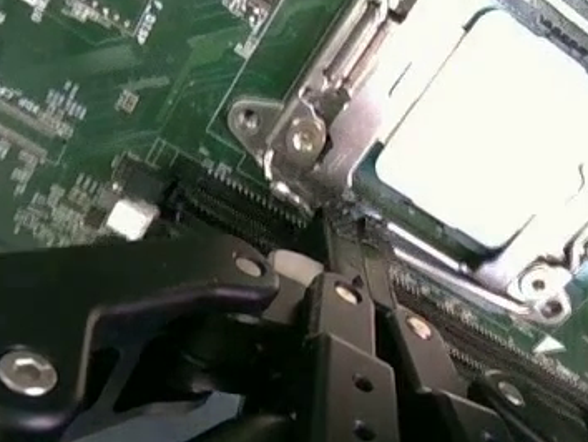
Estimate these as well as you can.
Which one's further back, the spot at (x=509, y=406) or the spot at (x=65, y=268)? Answer in a sentence.
=> In terms of distance to the camera, between the spot at (x=509, y=406) and the spot at (x=65, y=268) the larger belongs to the spot at (x=509, y=406).
The spot at (x=509, y=406) is how far from the spot at (x=100, y=324) (mm)? Answer in a sentence.
=> A straight line from the spot at (x=100, y=324) to the spot at (x=509, y=406) would be 69 millimetres long.
In terms of distance to the camera, which is greater: the spot at (x=17, y=201) or the spot at (x=314, y=344)? Answer in a sentence.
=> Between the spot at (x=17, y=201) and the spot at (x=314, y=344), the more distant from the lens is the spot at (x=17, y=201).
Ranking the spot at (x=349, y=176) and the spot at (x=98, y=364) by distance from the camera, which comes out farther? Answer in a sentence.
=> For the spot at (x=349, y=176) versus the spot at (x=98, y=364), the deeper object is the spot at (x=349, y=176).
Checking: how far is the spot at (x=100, y=324) from my camera right now (mm)? Answer in a sentence.
=> Seen from the camera, the spot at (x=100, y=324) lies at a depth of 83 millimetres.
How far is the spot at (x=314, y=344) away from the spot at (x=349, y=176) (mm)? Answer in a sentence.
=> Taking depth into account, the spot at (x=314, y=344) and the spot at (x=349, y=176) are 63 millimetres apart.
distance the spot at (x=65, y=268) and the spot at (x=98, y=364)
Give it in mm. Answer in a sentence.
=> The straight-line distance between the spot at (x=65, y=268) and the spot at (x=98, y=364) is 14 millimetres.
